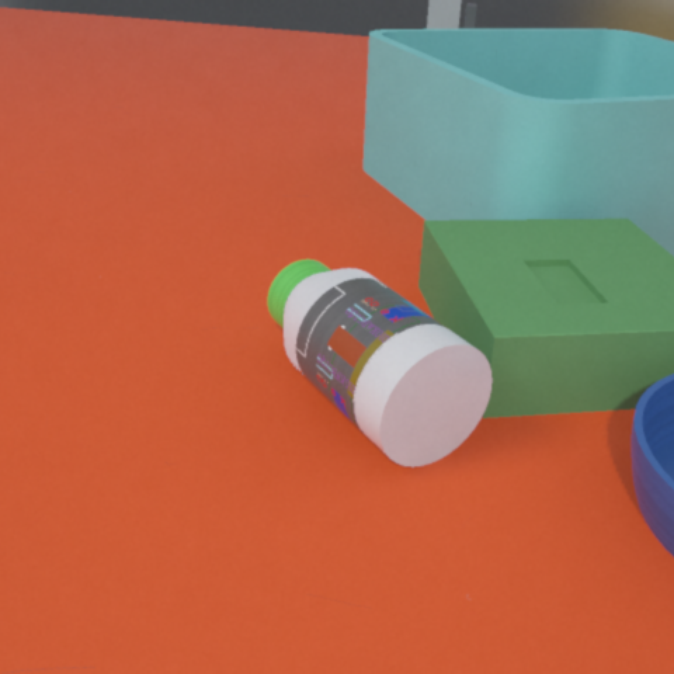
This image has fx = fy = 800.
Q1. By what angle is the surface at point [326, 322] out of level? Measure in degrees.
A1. 49

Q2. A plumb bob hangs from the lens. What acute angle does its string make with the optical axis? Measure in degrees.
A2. 61

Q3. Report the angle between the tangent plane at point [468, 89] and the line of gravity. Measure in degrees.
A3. 0

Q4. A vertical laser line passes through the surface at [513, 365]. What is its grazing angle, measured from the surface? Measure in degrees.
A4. 0

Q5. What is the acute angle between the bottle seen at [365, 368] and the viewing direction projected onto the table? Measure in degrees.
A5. 32

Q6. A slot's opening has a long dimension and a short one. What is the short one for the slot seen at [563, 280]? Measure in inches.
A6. 0.8

